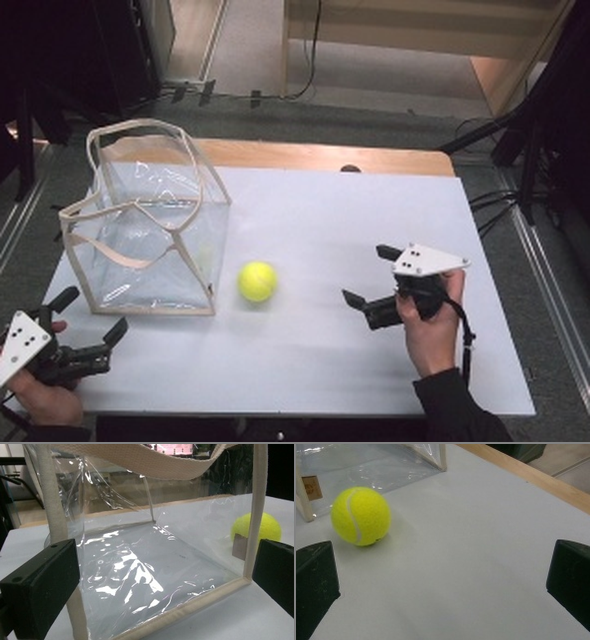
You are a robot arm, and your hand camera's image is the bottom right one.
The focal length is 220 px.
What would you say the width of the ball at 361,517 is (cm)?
6.2 cm
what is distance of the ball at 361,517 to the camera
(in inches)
8.6 in
